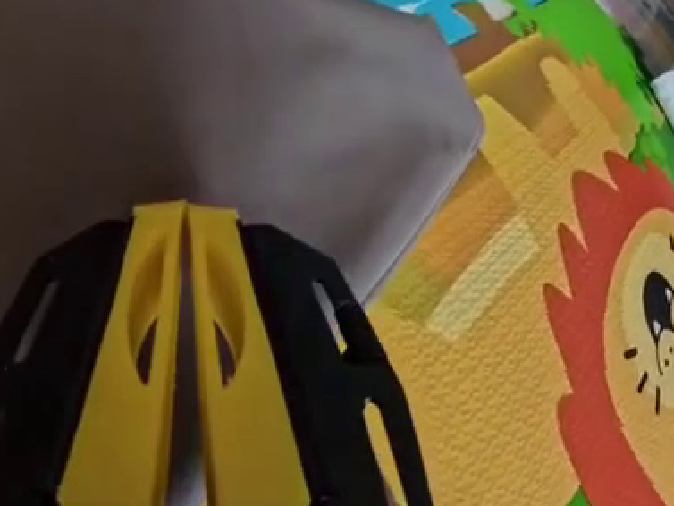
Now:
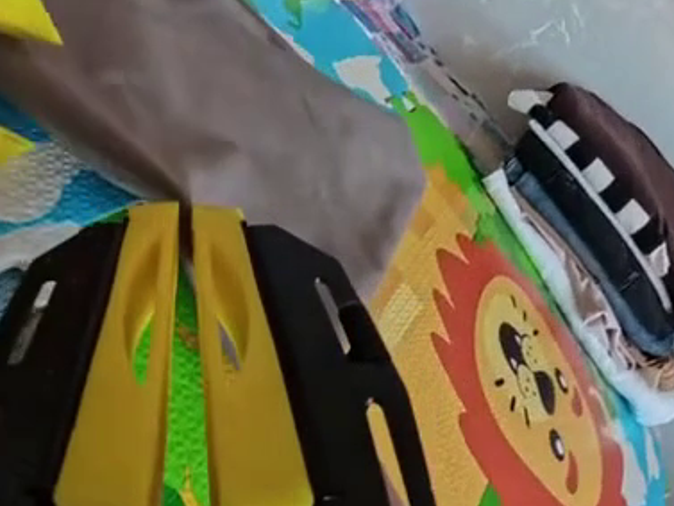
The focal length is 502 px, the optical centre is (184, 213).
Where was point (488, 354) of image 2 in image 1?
[624, 315]
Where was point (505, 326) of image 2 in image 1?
[654, 276]
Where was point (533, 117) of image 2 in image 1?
out of view
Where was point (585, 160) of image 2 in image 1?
out of view
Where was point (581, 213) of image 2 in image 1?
out of view
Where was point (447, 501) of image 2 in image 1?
out of view
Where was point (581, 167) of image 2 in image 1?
out of view
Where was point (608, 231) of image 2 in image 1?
out of view
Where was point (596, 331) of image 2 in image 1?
out of view
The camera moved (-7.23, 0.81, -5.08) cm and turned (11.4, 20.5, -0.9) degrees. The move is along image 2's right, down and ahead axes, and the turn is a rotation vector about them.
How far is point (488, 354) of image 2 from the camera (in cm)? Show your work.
Match in image 1: (624, 315)
Lens distortion: too large to triangulate
Estimated depth: about 36.3 cm
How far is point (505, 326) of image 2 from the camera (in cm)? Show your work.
Match in image 1: (654, 276)
Lens distortion: too large to triangulate
Estimated depth: about 40.9 cm
